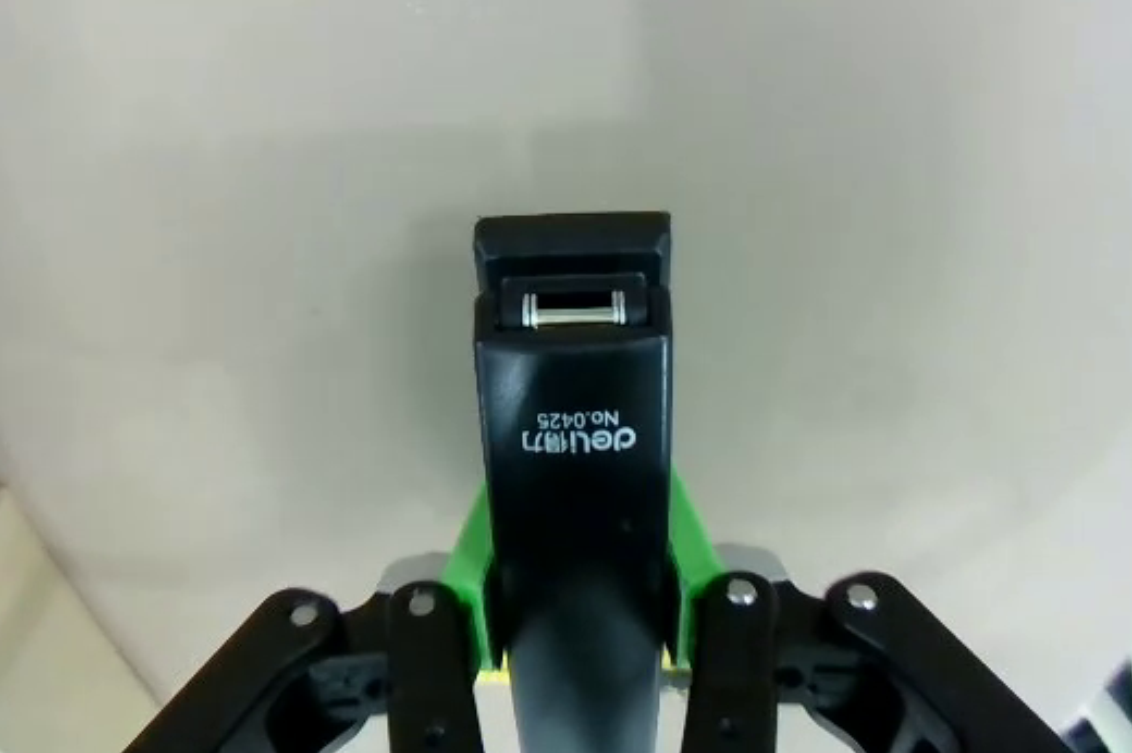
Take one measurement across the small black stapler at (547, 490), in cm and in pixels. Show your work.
True size: about 2.8 cm
Edges: (481, 493), (670, 487)
Size in the image = sqrt((670 - 481)^2 + (493 - 487)^2) = 189 px
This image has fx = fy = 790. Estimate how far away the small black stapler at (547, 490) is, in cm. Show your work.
Depth = focal length * true size / size in the image = 790 * 2.8 / 189 = 11.7 cm
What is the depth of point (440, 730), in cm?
7.9
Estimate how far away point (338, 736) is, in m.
0.10
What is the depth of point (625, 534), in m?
0.11
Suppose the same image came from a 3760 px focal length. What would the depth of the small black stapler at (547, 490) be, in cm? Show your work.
Depth = focal length * true size / size in the image = 3760 * 2.8 / 189 = 55.7 cm
